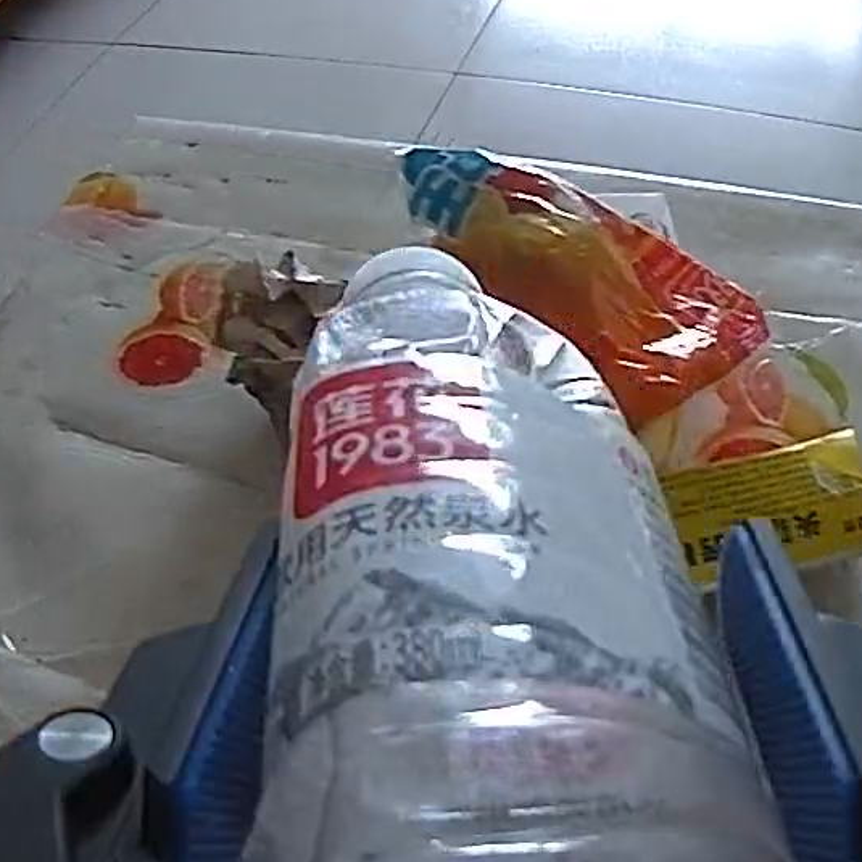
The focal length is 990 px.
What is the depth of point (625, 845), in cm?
7.3
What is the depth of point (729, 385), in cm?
29.9
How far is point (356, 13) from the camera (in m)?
1.492
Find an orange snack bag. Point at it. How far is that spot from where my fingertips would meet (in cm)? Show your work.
Where the fingertips would meet: pixel (524, 564), depth ≈ 12.9 cm
Orange snack bag: pixel (653, 318), depth ≈ 29.6 cm
Forward = object depth − fingertip depth = 29.6 − 12.9 = 16.7 cm
Right of the fingertips ≈ 4.0 cm
Down from the fingertips ≈ -2.8 cm
Distance = √(forward² + right² + down²) = √(16.7² + 4.0² + (-2.8)²) = 17.4 cm
